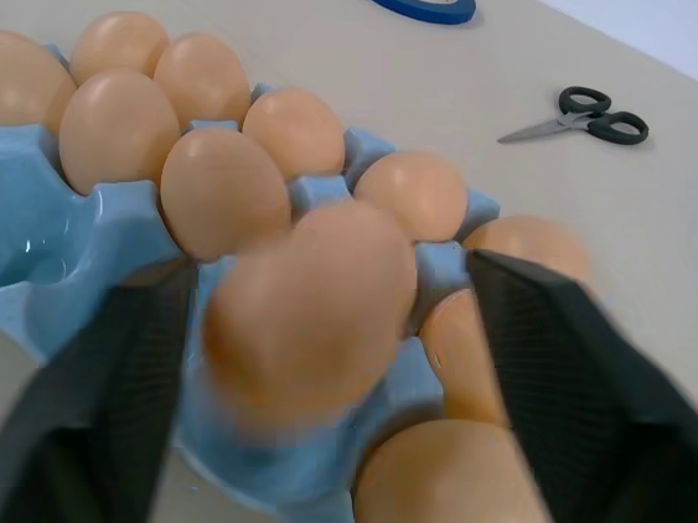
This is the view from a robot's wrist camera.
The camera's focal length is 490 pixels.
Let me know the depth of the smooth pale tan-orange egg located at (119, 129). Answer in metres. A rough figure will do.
The camera is separated from the smooth pale tan-orange egg located at (119, 129) by 0.16 metres.
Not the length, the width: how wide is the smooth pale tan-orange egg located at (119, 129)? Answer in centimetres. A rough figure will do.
The real-world width of the smooth pale tan-orange egg located at (119, 129) is close to 4 centimetres.
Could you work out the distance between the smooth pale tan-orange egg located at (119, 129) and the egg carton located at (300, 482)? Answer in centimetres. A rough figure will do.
The Euclidean distance from the smooth pale tan-orange egg located at (119, 129) to the egg carton located at (300, 482) measures 12 centimetres.
